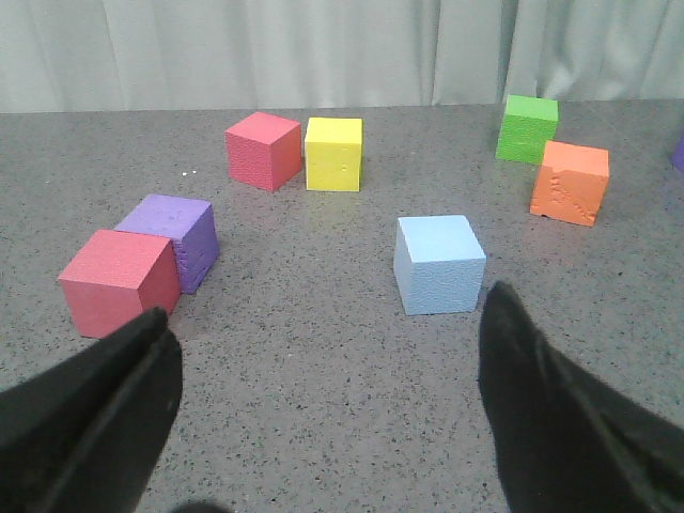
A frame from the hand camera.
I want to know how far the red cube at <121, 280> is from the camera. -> 37.6 cm.
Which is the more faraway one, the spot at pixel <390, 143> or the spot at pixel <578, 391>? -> The spot at pixel <390, 143>.
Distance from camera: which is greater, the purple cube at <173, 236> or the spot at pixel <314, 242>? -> The spot at pixel <314, 242>.
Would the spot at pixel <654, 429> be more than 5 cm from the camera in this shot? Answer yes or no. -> Yes.
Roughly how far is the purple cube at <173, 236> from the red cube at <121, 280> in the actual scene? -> 5.9 cm.
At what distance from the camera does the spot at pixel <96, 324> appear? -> 40.0 cm.
